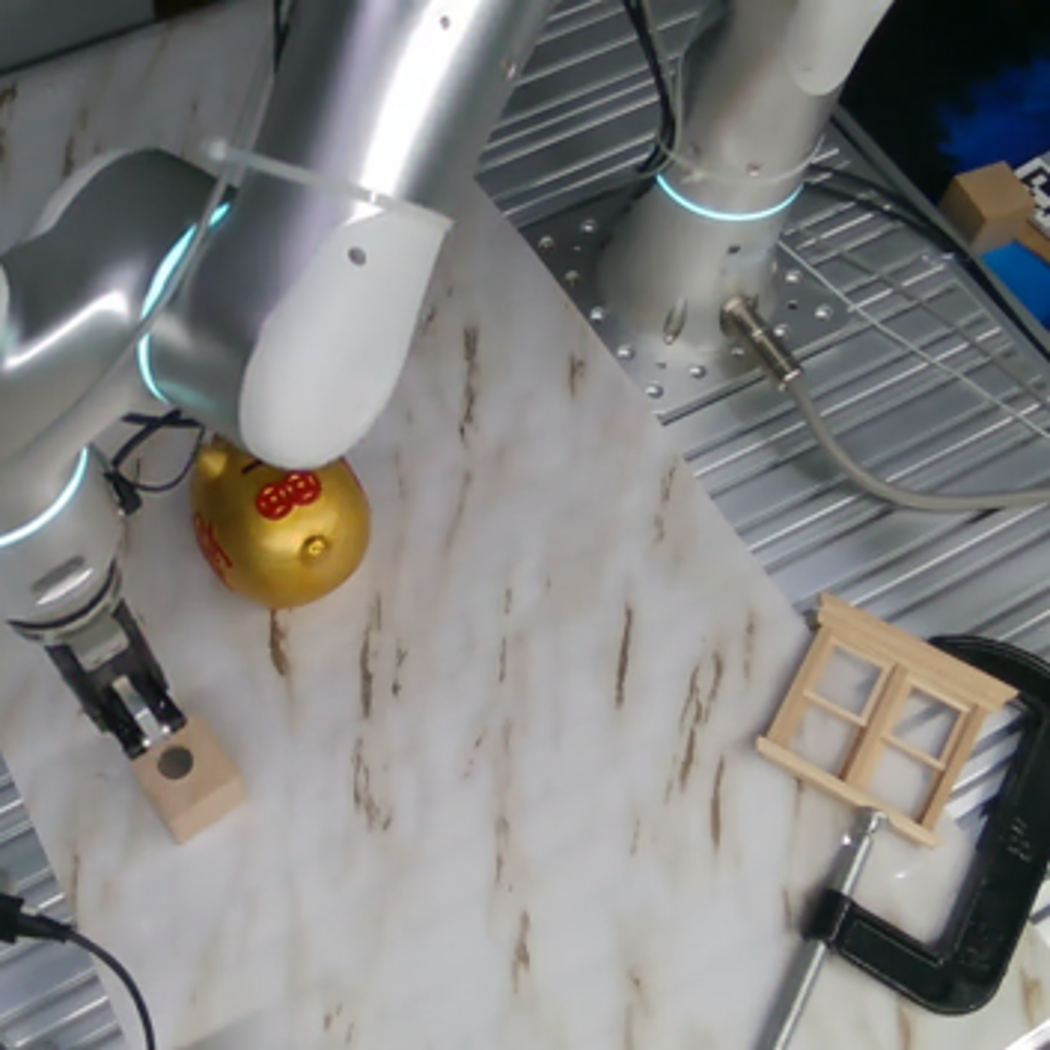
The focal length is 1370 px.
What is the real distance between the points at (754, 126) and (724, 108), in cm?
2.5
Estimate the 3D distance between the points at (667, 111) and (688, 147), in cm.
3.6
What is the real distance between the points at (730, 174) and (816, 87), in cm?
9.4
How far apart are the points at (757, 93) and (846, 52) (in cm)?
6.3
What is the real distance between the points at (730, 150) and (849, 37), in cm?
12.2
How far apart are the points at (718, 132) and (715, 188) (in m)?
0.05
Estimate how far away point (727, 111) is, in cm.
99.2
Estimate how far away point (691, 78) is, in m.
1.01
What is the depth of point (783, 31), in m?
0.91
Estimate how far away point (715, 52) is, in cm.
97.4
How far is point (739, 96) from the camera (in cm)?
97.7
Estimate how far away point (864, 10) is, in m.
0.90
